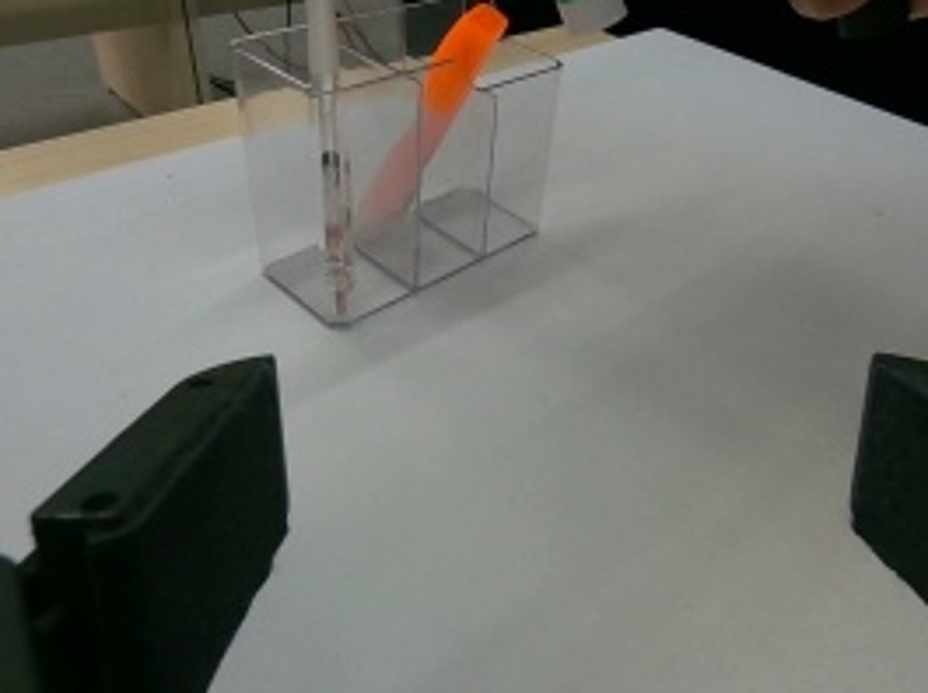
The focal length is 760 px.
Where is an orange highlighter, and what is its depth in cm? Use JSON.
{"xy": [471, 36], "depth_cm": 28.5}
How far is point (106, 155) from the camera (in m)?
0.45
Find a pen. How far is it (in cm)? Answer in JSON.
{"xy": [323, 50], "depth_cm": 28.8}
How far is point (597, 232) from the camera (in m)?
0.39
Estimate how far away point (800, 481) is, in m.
0.27
